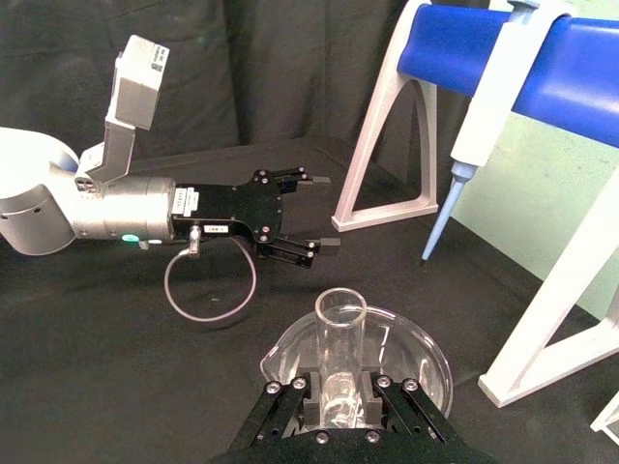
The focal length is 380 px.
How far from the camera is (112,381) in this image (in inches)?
12.73

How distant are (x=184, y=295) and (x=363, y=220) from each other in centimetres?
25.7

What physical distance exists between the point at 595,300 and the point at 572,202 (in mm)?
181

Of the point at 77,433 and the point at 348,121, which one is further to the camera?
the point at 348,121

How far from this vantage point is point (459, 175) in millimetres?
320

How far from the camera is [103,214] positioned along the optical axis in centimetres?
31.2

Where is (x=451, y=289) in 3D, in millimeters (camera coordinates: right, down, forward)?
(163, 65, 436)

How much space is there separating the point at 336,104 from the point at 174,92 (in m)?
0.321

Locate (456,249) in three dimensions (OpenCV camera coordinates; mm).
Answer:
(194, 22, 498)

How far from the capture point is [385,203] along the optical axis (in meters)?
0.595

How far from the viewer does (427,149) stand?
516mm

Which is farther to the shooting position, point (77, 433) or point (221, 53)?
point (221, 53)

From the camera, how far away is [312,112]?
2.614ft

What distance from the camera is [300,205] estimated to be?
1.916ft

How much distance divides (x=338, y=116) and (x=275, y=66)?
0.569 ft

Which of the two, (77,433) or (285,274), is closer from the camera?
(77,433)

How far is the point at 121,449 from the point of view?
0.278 meters

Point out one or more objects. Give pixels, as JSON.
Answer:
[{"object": "tube", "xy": [338, 333]}]
